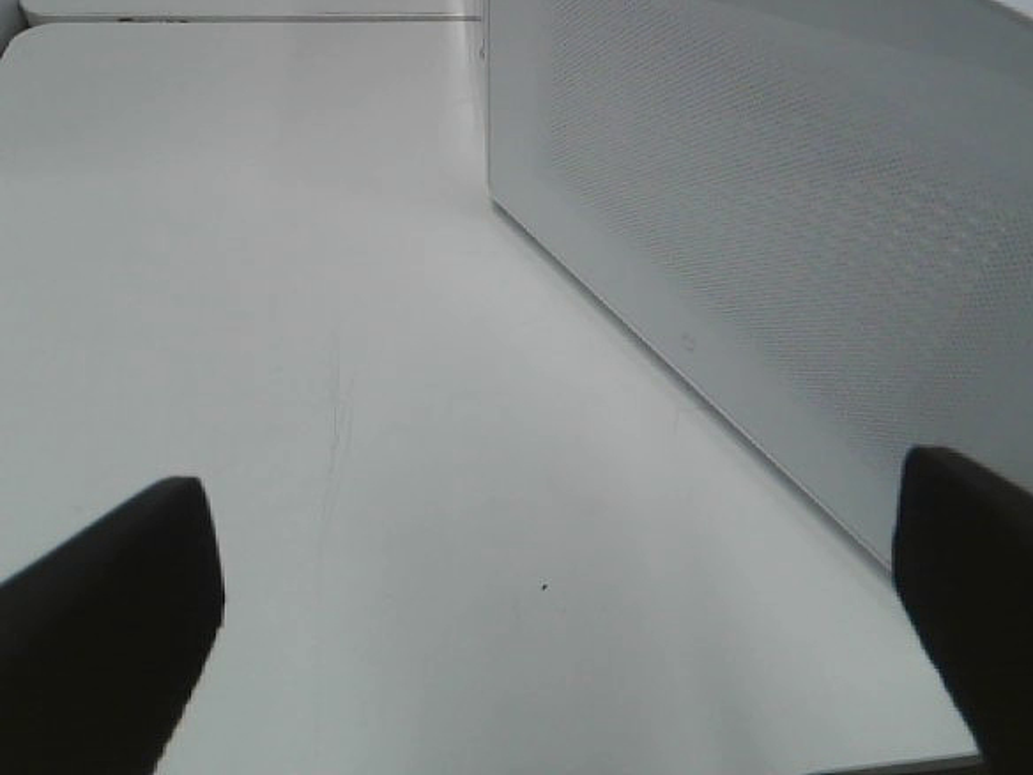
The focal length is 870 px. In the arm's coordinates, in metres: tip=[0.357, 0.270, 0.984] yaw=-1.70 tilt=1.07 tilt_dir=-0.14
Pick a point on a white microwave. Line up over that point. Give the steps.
White microwave: at (826, 154)
Going straight down, the gripper lands: below the picture
Gap right in the picture: about 0.099 m
Gap up in the picture: about 0.192 m
Picture right, in the arm's axes = (cos(yaw), sin(yaw)) = (cos(-1.70), sin(-1.70)) = (-0.129, -0.992)
Picture up, in the arm's axes = (-sin(yaw), cos(yaw)) = (0.992, -0.129)
Move = gap right * picture right + gap up * picture up = 0.099 * (-0.129, -0.992) + 0.192 * (0.992, -0.129) = (0.178, -0.123) m
New position = tip + move = (0.357, 0.270) + (0.178, -0.123) = (0.535, 0.147) m
Length of the move = sqrt(0.178^2 + (-0.123)^2) = 0.216 m
Lined up before moving (within 0.02 m)? 0.216 >= 0.02, so no
